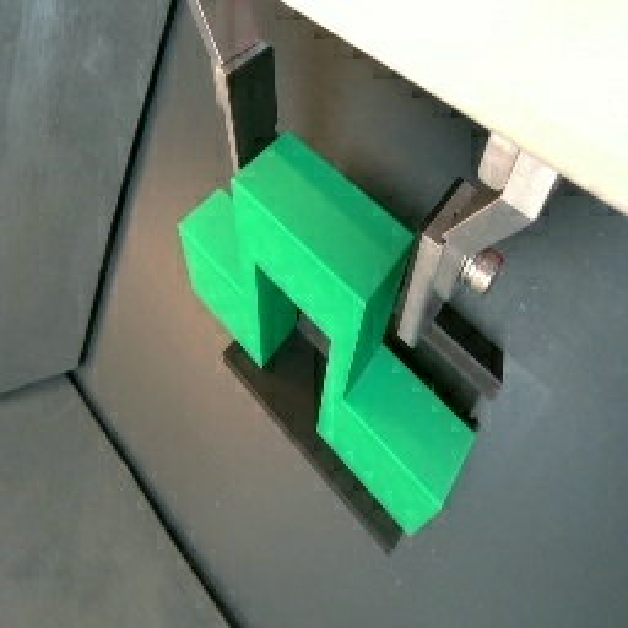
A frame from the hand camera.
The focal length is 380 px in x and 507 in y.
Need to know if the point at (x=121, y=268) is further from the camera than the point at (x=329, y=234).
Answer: yes
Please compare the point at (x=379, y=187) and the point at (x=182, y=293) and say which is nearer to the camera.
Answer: point at (x=379, y=187)
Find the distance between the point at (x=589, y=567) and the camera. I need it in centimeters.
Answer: 17.7
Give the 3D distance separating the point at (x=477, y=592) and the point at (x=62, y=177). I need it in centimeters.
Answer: 34.3
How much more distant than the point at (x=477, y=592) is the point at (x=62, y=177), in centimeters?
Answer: 8.3
